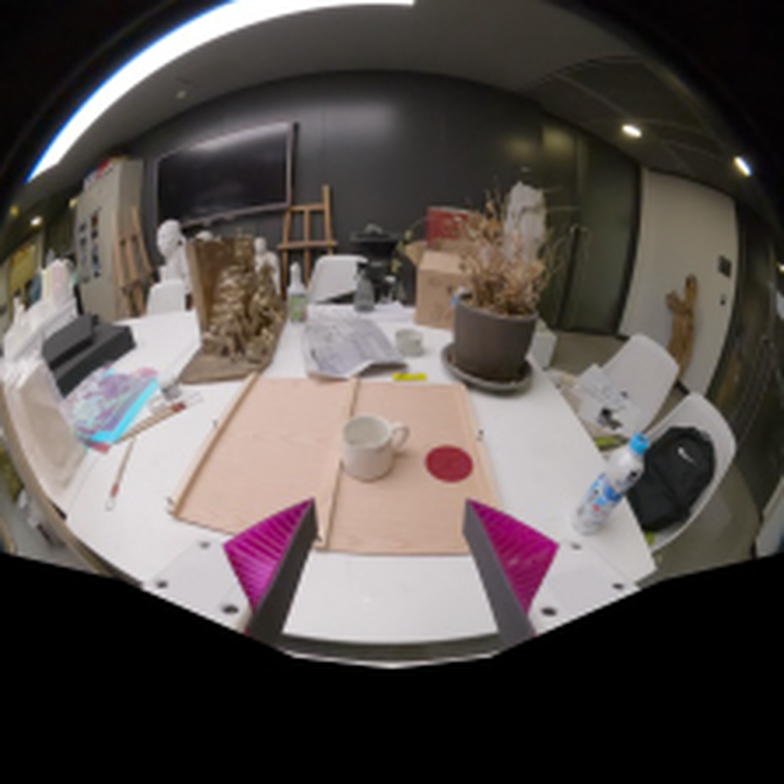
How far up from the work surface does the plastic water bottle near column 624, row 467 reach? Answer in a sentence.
It stands 191 millimeters high.
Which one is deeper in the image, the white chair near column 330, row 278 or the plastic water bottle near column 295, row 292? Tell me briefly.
The white chair, I'd say.
